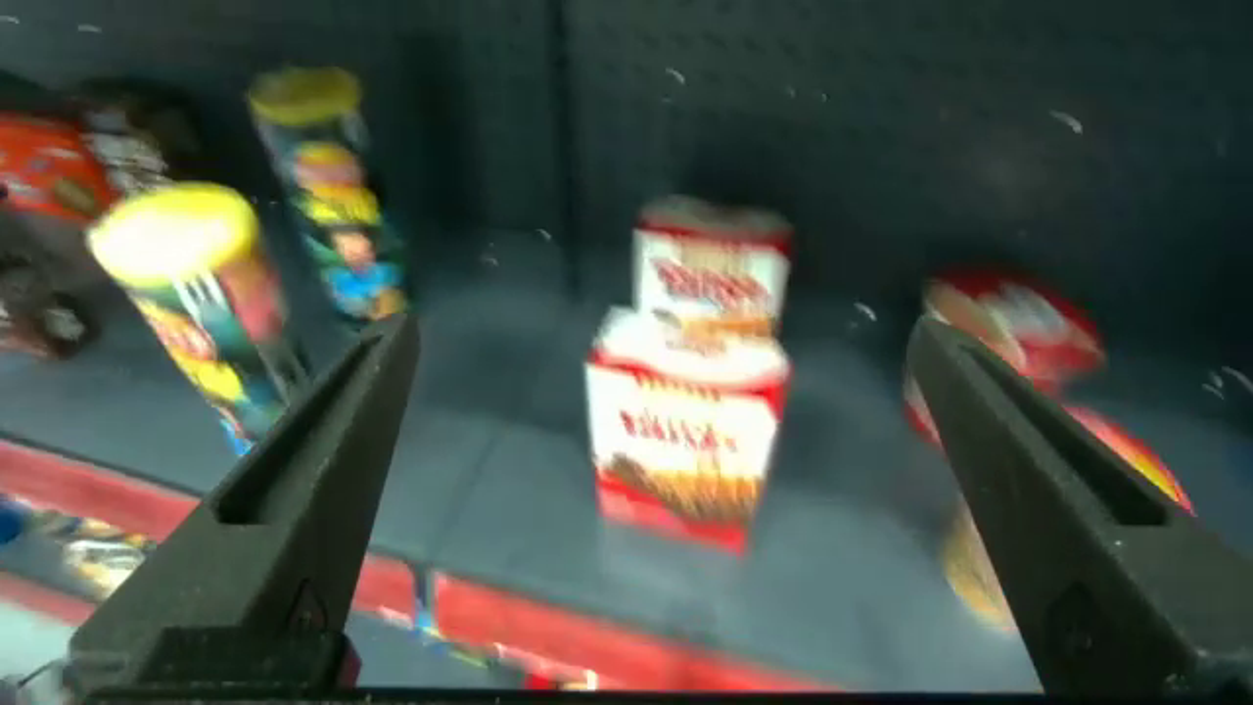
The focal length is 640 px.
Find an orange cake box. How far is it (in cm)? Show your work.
Pixel: (686, 390)
Endpoints: (590, 406), (773, 449)
Size in the image = √((773 − 590)² + (449 − 406)²) = 188 px
Real size ≈ 10.3 cm
Distance from the camera = focal length × real size ÷ size in the image = 640 × 10.3 ÷ 188 = 35.1 cm
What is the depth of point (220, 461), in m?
0.472
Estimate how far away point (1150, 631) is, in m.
0.066
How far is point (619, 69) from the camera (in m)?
0.474
